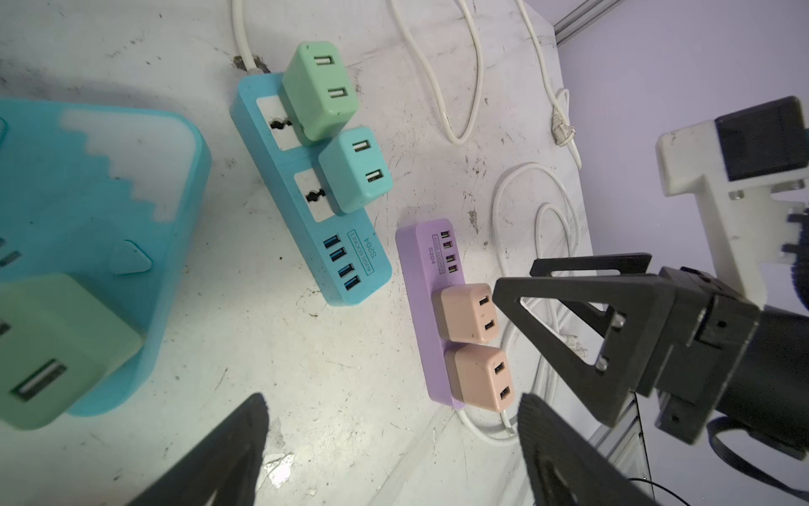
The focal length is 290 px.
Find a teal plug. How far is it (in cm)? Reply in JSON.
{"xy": [352, 160], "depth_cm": 16.7}
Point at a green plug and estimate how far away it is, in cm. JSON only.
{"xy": [65, 341], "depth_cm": 9.0}
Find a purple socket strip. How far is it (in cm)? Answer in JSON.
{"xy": [425, 241], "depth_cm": 25.6}
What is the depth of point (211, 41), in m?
0.201
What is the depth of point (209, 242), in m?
0.184
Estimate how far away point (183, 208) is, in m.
0.142
